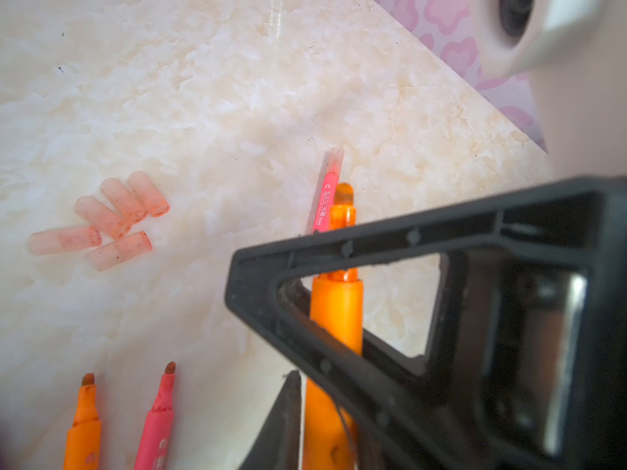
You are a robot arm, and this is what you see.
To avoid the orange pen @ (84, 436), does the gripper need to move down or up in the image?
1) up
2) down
1

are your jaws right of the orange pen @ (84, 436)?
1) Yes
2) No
1

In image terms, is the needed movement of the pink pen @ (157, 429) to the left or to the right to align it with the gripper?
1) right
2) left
1

